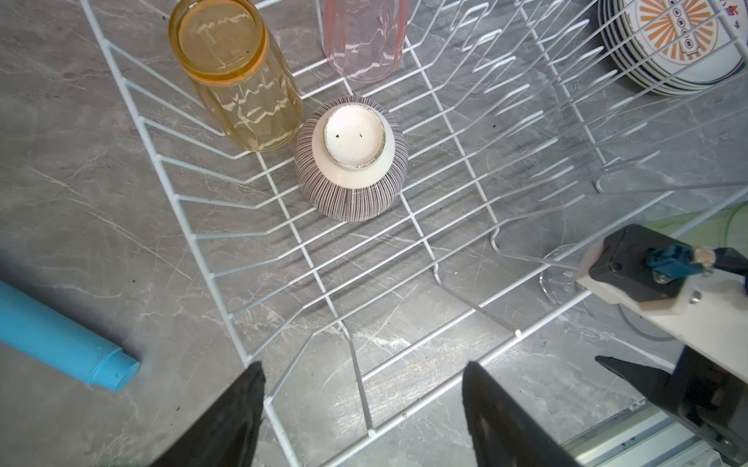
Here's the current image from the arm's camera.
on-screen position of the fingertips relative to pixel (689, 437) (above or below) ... Above
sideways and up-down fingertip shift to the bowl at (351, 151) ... Left 0.8 centimetres, up 4.5 centimetres
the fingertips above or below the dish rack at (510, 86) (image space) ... Below
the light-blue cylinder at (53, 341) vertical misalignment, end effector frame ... Down 9.1 centimetres
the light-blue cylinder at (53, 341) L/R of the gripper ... Left
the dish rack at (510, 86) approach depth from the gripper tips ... 29.2 centimetres
